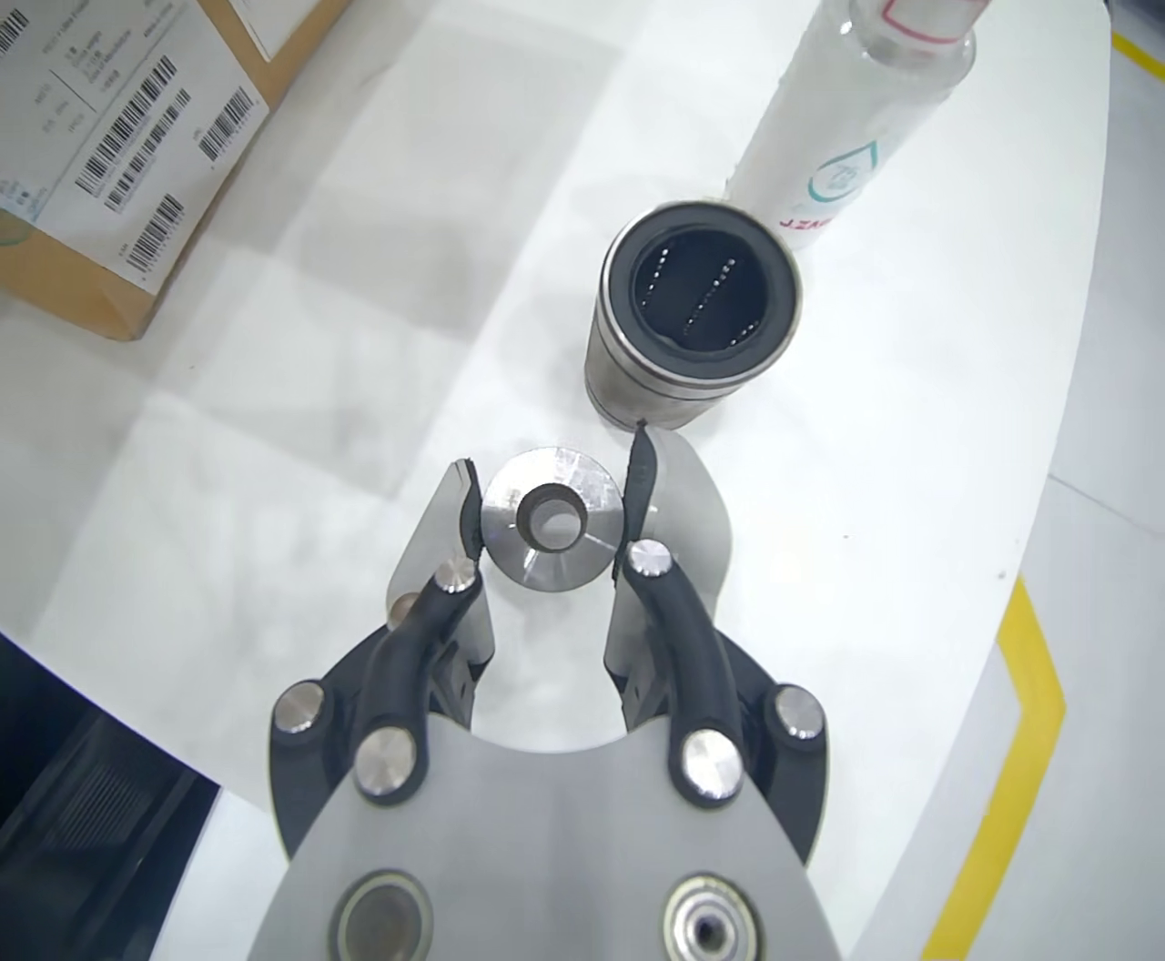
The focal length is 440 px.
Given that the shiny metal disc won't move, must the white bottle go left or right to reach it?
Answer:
Left
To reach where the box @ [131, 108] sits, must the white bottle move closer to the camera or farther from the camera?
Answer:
Farther
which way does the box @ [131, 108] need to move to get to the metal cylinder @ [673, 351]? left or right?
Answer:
Right
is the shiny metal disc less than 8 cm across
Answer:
Yes
